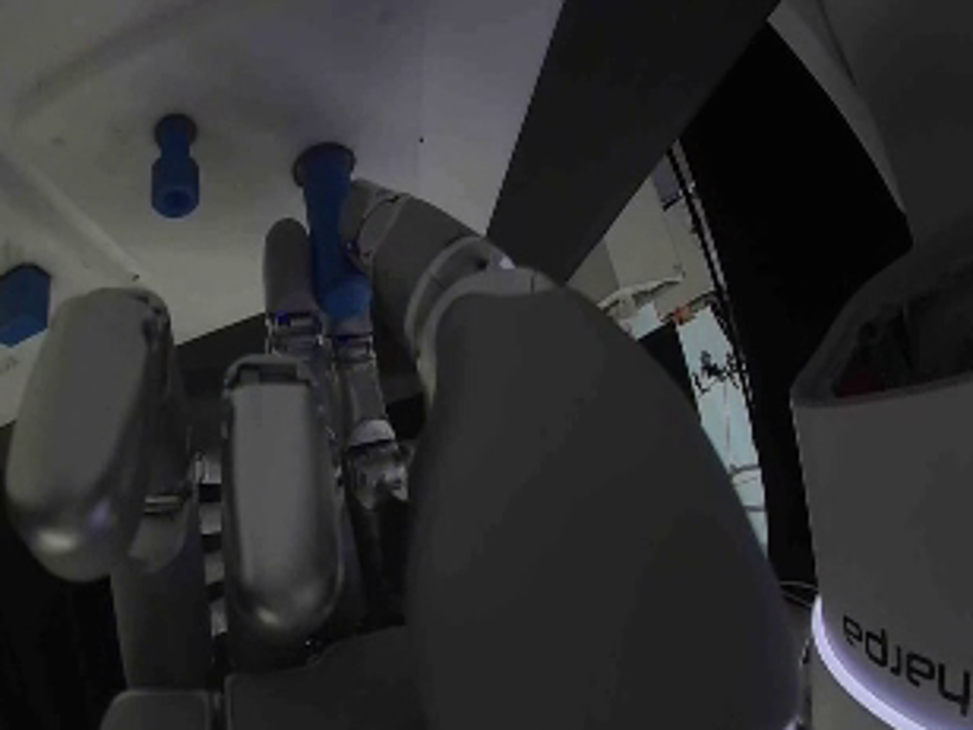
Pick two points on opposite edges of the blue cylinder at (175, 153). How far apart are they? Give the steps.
True size: about 2.3 cm
Opposite edges: (175, 115), (175, 216)
Size in pixels = 216 - 115 = 101 px
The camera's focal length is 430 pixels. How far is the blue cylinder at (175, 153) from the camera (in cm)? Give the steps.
Distance = focal length * true size / size in pixels = 430 * 2.3 / 101 = 9.8 cm
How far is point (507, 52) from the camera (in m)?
0.12
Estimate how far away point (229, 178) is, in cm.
12.5
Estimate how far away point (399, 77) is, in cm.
11.6
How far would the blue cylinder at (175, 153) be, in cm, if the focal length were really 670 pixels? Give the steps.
Distance = focal length * true size / size in pixels = 670 * 2.3 / 101 = 15.3 cm
